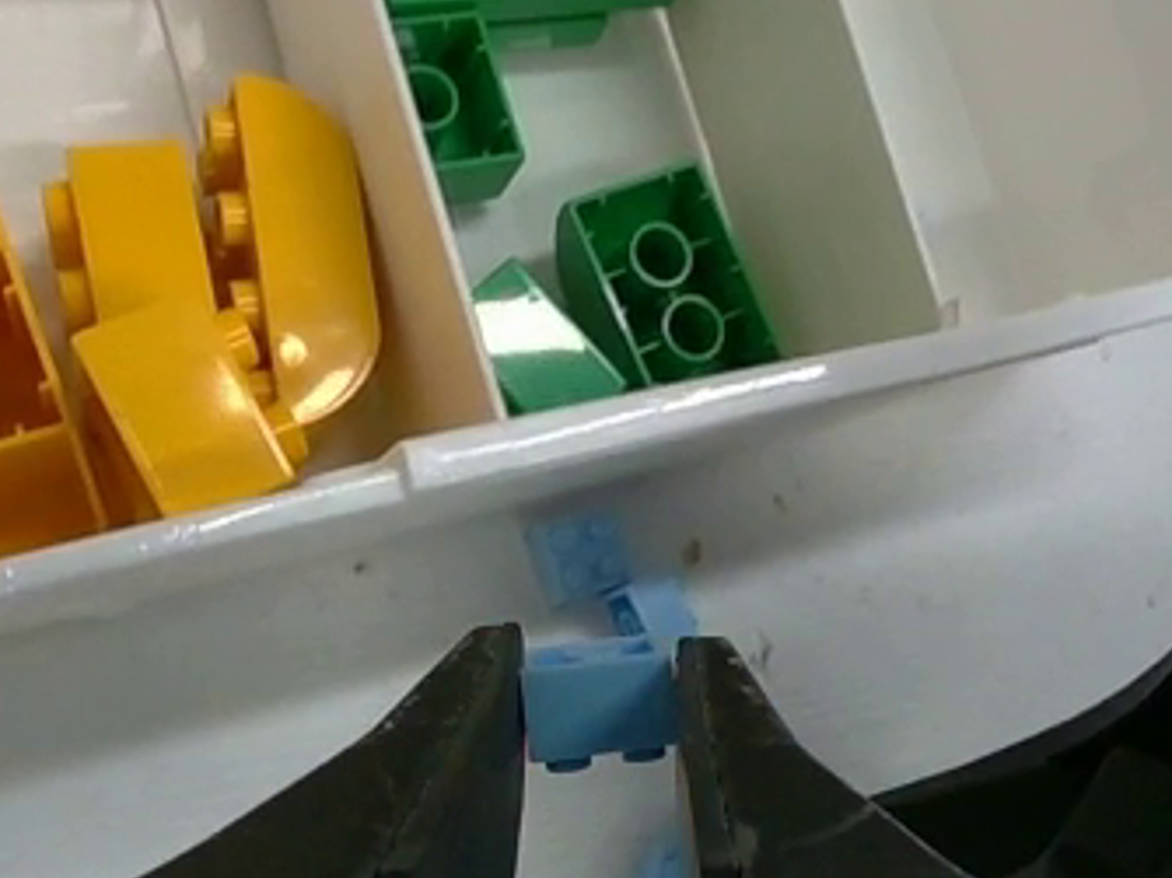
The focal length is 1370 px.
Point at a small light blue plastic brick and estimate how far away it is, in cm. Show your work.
Position in the image: (592, 697)
Edges: (591, 641), (605, 752)
Apparent span = sqrt((605 - 591)^2 + (752 - 641)^2) = 112 px
Actual span: about 1.2 cm
Distance from the camera = focal length * actual span / apparent span = 1370 * 1.2 / 112 = 14.7 cm
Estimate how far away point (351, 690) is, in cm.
25.8
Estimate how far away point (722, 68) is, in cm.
28.7
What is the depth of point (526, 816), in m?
0.266
